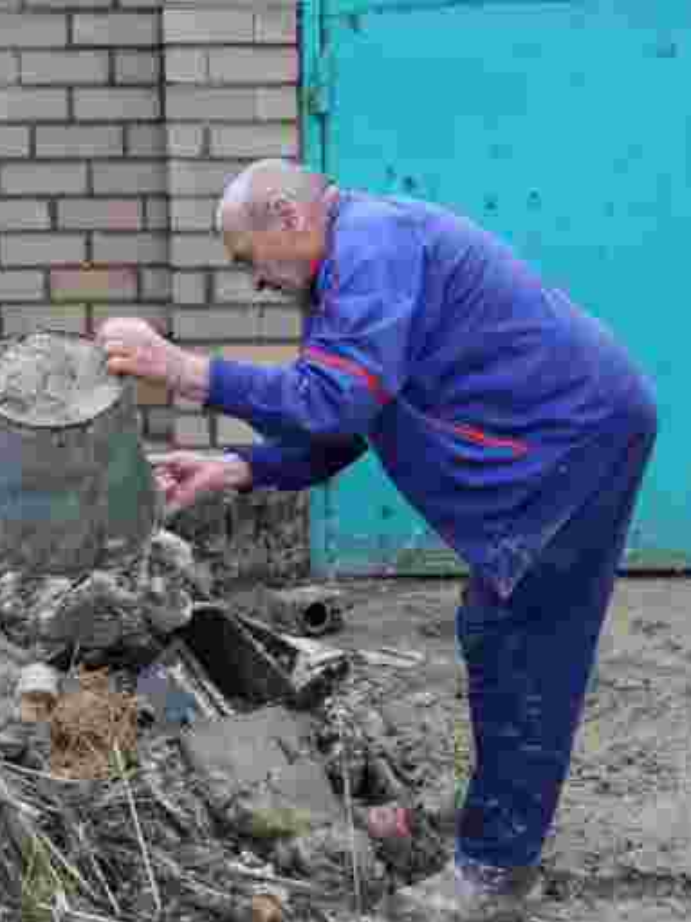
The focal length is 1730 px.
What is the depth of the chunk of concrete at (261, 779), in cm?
389.1
